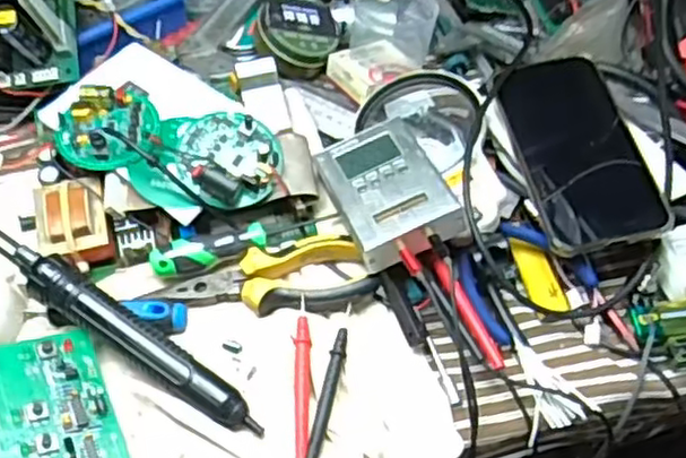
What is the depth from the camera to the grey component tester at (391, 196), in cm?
50.7
